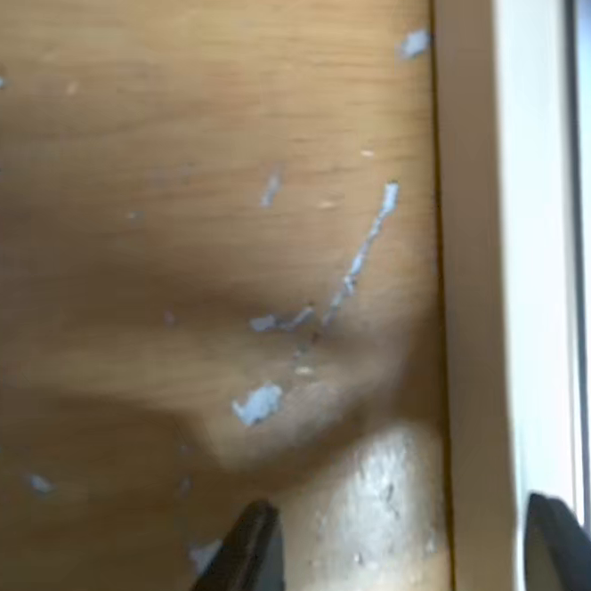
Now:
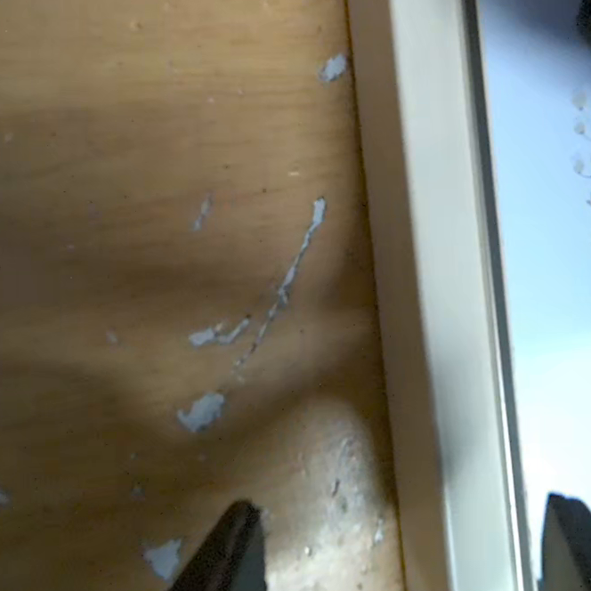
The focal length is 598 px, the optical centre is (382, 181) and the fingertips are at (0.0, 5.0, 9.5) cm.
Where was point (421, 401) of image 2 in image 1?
[492, 403]
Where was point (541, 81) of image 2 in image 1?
out of view
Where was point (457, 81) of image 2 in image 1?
[553, 61]
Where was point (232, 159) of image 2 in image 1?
[305, 133]
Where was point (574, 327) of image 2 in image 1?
out of view
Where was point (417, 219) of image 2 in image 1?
[504, 212]
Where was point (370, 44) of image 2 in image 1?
[456, 20]
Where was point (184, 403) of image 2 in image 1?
[240, 393]
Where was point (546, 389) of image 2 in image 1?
out of view
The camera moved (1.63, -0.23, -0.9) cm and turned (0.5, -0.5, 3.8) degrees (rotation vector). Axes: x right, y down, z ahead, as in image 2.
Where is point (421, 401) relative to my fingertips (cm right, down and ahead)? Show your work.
In image 1: (492, 403)
Lens distortion: small
Without the rotation = (492, 403) rotated by (-0.5, 0.5, -3.8) degrees = (512, 401)
Parallax in x = 512 - 421 = 91 px
Pixels from centre = 512 - 382 = 130 px
Depth = (focal length · move right - pixels from centre · move ahead) / parallax = (598 · 1.63 - 130 · (-0.9)) / 91 = (974.74 - (-117)) / 91 = 1091.74 / 91 = 12.0 cm
Right of the camera ≈ 0.8 cm
Down from the camera ≈ 4.1 cm
Offset = (right, down, depth) - fingertips = (0.8, 4.1, 12.0) - (0.0, 5.0, 9.5) = (0.8, -0.9, 2.5) cm
Would closing now pinch that exact spot? no
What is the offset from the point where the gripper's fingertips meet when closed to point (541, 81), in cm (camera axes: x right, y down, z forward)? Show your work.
In image 1: out of view, so can't triangulate
Estimated depth ≈ 13.6 cm
Right of the camera ≈ 3.6 cm
Down from the camera ≈ -2.1 cm
Offset = (right, down, depth) - fingertips = (3.6, -2.1, 13.6) - (0.0, 5.0, 9.5) = (3.6, -7.1, 4.1) cm
Would closing now pinch that exact spot? no
